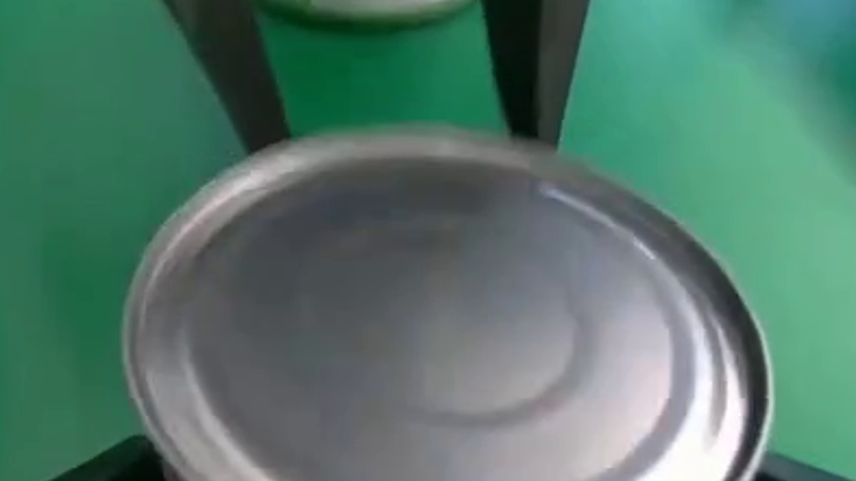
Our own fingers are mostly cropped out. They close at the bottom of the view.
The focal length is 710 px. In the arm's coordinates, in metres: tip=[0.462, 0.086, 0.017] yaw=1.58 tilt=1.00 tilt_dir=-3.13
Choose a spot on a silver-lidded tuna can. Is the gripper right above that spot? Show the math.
Silver-lidded tuna can: at (447, 390)
Spot straight below the gripper: (428, 459)
Error right in the image ≈ 0.000 m
Error up in the image ≈ -0.004 m
Image right, in the arm's axes = (cos(yaw), sin(yaw)) = (cos(1.58), sin(1.58)) = (-0.009, 1.000)
Image up, in the arm's axes = (-sin(yaw), cos(yaw)) = (-1.000, -0.009)
Move = error right · image right + error up · image up = 0.000 · (-0.009, 1.000) + (-0.004) · (-1.000, -0.009) = (0.004, 0.000) m
Target = tip + move = (0.462, 0.086) + (0.004, 0.000) = (0.466, 0.086) m
Distance to move = √(0.004² + 0.000²) = 0.004 m
Lined up (within 0.02 m)? 0.004 < 0.02, so yes
